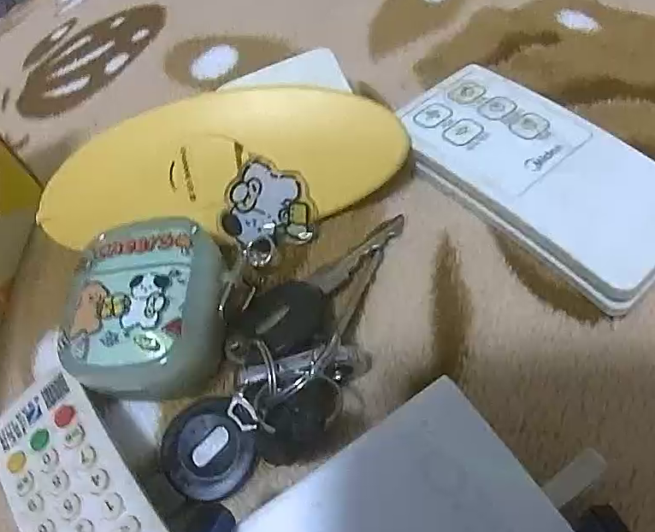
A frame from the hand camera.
> Quick one: depth of the white flat remote @ (558, 182)?
A: 10 cm
B: 15 cm
B
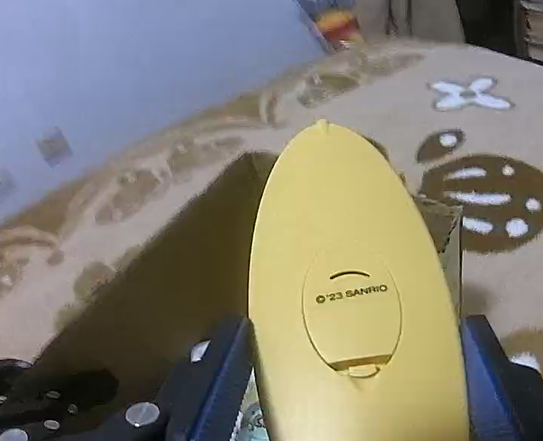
> Quick one: depth of pixel (69, 160)?
A: 61 cm
B: 130 cm
B
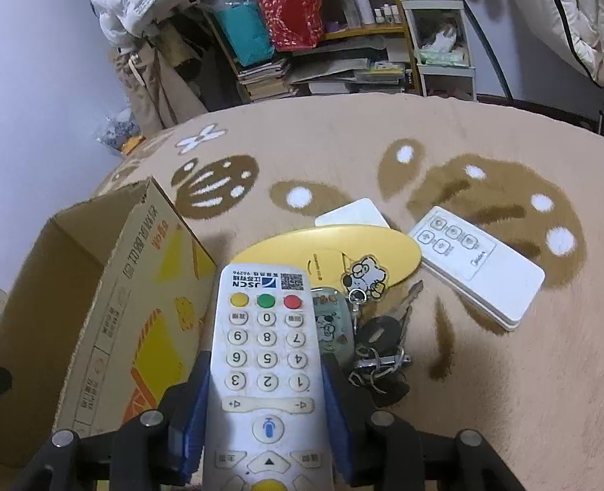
> Quick one: depth of pixel (101, 445)?
A: 6 cm
B: 10 cm
A
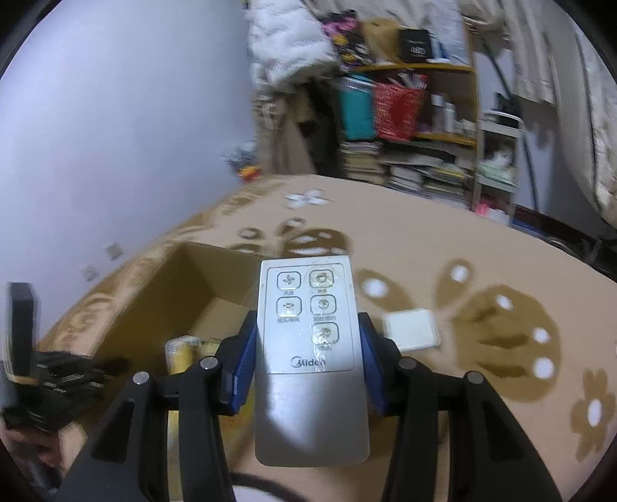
> Quick one: depth of the silver Midea remote @ (311, 359)?
A: 2 cm
B: 4 cm
C: 10 cm
D: 1 cm
C
